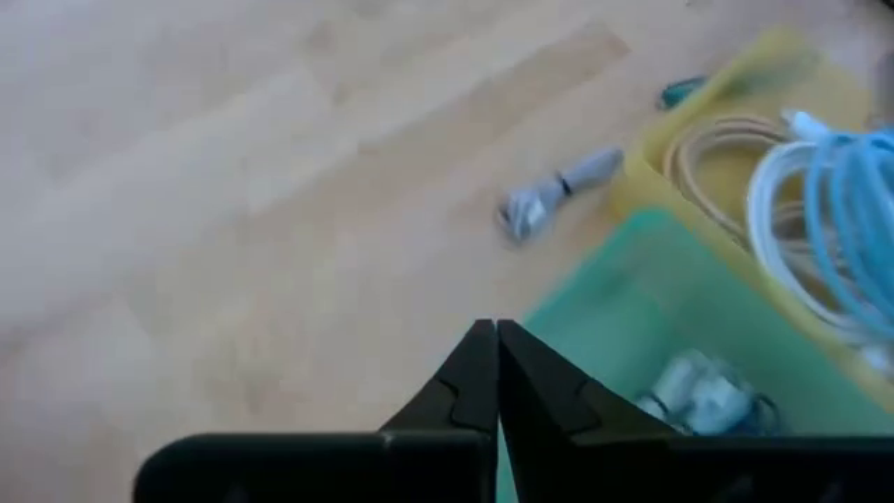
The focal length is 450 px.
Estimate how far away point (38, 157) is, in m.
0.316
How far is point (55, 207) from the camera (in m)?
0.305
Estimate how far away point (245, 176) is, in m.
0.326
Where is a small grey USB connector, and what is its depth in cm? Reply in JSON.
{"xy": [558, 192], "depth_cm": 33.0}
